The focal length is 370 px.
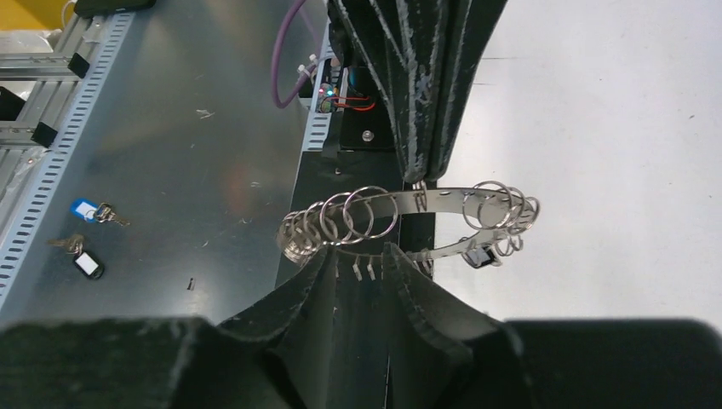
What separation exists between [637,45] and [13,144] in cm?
83.8

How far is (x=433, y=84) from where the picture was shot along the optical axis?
0.11 meters

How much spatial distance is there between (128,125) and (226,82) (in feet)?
0.49

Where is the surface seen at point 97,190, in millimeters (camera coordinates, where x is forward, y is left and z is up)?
(477, 346, 23)

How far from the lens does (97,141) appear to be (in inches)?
19.99

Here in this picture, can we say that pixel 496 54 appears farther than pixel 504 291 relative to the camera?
Yes

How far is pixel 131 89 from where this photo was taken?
536 millimetres

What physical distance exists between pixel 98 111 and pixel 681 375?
663mm

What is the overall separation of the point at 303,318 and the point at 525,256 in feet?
1.12

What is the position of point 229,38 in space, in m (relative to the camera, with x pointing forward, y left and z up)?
(0.544, 0.197, 0.252)

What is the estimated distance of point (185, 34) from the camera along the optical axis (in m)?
0.56

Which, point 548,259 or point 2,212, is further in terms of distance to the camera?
point 2,212

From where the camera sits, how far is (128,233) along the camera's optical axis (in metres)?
0.45

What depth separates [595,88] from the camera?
1.402 feet

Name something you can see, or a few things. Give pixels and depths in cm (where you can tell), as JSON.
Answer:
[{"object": "white insert", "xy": [481, 256]}, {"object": "black-tagged key", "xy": [87, 264], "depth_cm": 43.2}, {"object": "blue-tagged key", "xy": [85, 209], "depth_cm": 46.2}]

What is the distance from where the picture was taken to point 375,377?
34.8cm

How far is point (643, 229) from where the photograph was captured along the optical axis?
36.2 centimetres

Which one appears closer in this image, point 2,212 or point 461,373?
point 461,373
